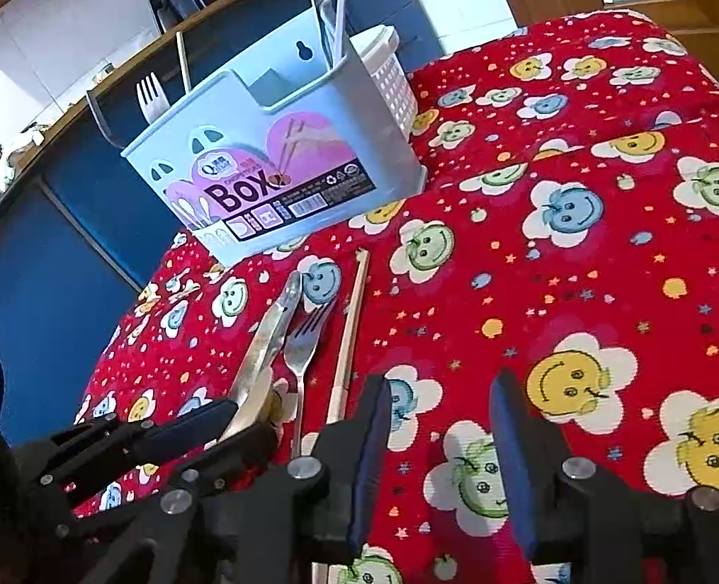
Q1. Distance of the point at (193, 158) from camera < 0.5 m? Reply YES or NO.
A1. YES.

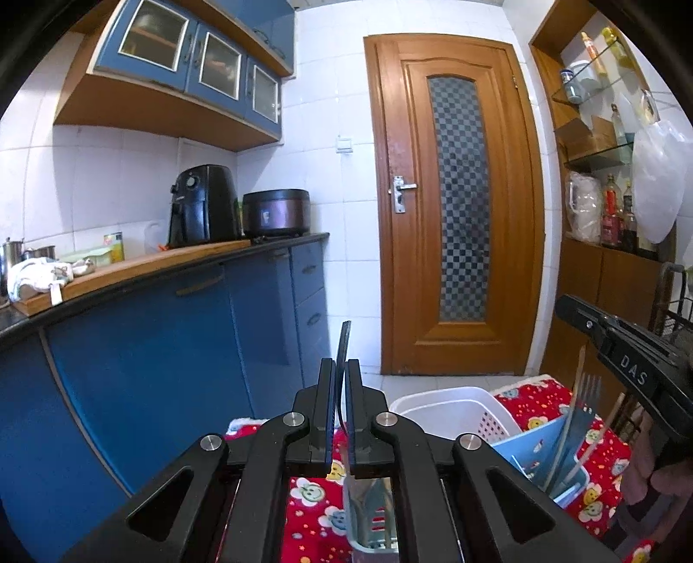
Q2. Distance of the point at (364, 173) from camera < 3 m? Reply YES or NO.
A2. YES.

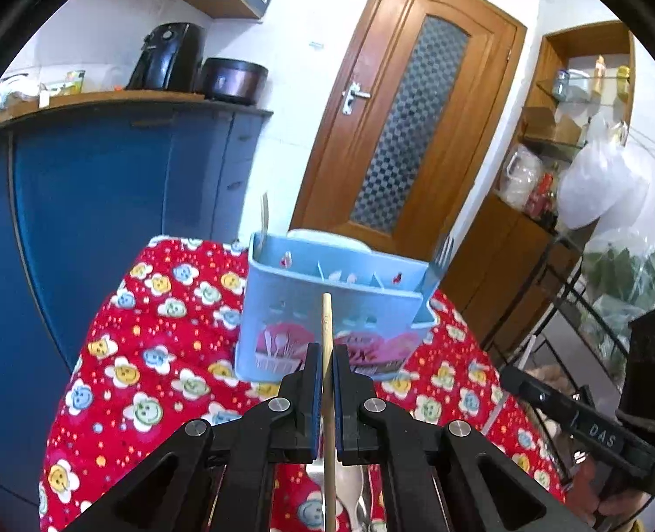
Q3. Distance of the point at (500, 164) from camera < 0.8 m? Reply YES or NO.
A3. NO.

